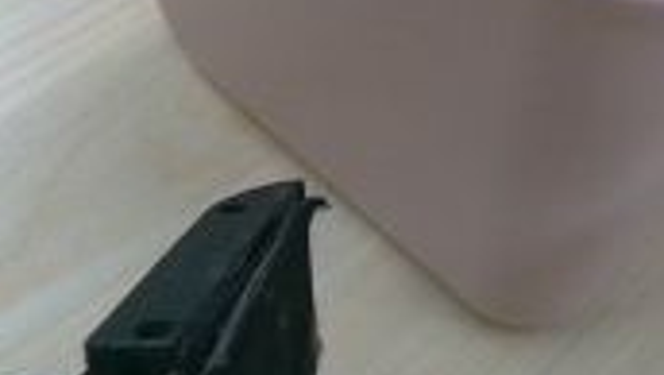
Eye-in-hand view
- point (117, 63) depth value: 254 millimeters
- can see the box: 1
